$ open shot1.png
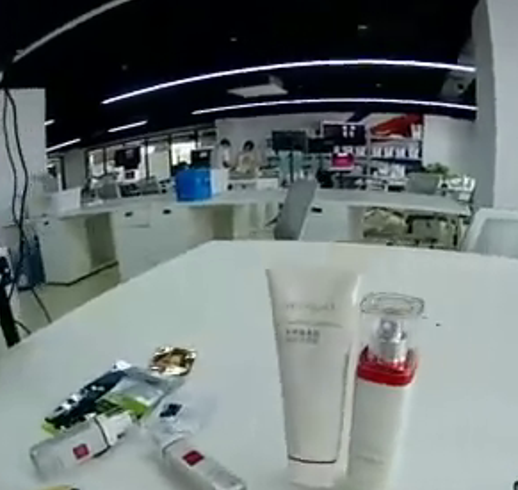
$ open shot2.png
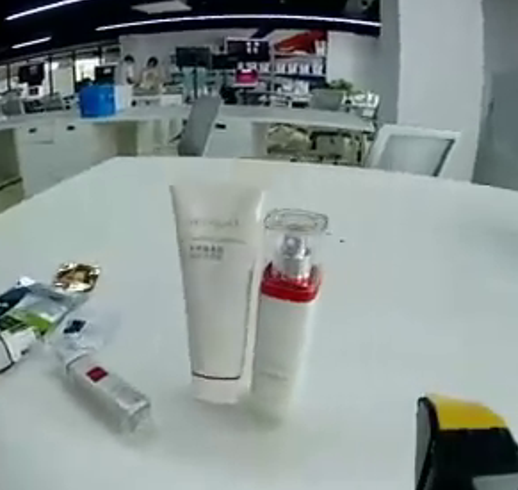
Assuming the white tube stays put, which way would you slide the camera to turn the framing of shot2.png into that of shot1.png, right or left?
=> left
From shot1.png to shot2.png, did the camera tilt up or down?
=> down
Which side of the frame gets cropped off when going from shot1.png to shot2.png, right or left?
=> left
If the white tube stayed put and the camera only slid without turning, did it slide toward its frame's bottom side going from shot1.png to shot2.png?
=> yes
